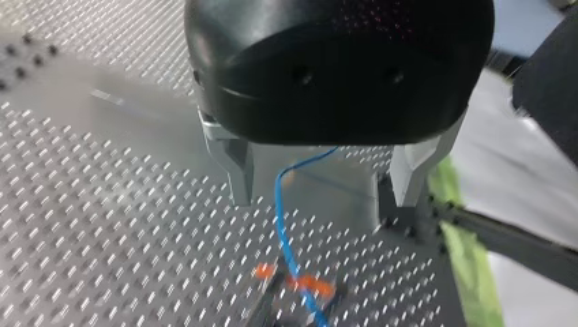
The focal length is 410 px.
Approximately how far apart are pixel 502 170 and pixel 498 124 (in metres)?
0.21

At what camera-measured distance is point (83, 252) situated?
1.046 feet

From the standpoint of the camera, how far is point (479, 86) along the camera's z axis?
988mm

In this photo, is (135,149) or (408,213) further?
(408,213)

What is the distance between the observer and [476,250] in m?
0.50

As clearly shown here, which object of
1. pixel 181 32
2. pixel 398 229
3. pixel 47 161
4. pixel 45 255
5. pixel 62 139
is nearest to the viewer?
pixel 45 255

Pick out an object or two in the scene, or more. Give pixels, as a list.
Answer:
- fork clip (318, 286)
- blue cable (280, 215)

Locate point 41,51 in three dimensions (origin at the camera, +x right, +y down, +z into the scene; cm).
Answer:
(-28.8, -14.3, 47.3)

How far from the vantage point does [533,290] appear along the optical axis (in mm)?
484

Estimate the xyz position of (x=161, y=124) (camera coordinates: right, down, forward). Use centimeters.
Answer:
(-14.6, -5.7, 45.8)

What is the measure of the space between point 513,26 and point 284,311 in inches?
44.39

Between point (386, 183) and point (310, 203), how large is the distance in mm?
127

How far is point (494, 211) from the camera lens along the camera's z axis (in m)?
0.59

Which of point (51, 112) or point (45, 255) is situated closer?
point (45, 255)

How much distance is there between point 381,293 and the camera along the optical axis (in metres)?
0.40

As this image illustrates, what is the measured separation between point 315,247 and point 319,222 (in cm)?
3.5

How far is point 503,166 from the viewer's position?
70.8 cm

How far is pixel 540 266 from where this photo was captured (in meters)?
0.55
